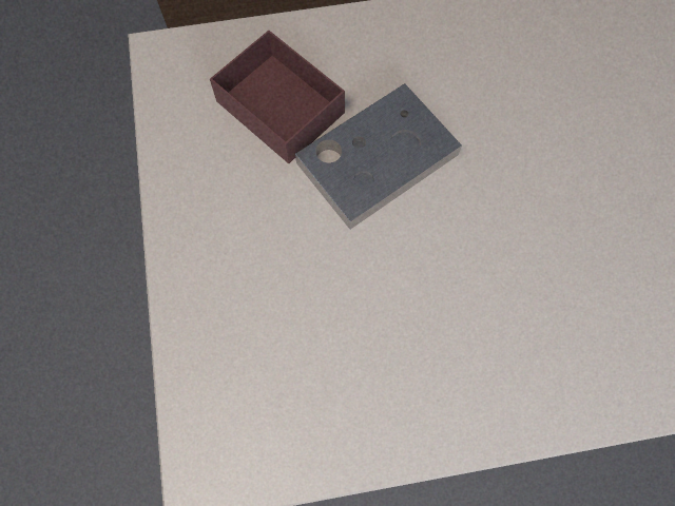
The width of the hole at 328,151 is 2.9 cm.
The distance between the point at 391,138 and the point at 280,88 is 15.1 cm.
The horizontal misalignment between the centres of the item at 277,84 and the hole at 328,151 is 9.1 cm.
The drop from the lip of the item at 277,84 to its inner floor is 4.2 cm.
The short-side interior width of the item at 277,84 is 8.8 cm.
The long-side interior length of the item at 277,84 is 11.6 cm.
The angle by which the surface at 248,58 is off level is 90 deg.
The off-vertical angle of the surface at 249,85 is 90 deg.
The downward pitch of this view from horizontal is 70 deg.
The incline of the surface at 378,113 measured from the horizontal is 0 deg.
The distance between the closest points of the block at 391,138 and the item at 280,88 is 0.6 cm.
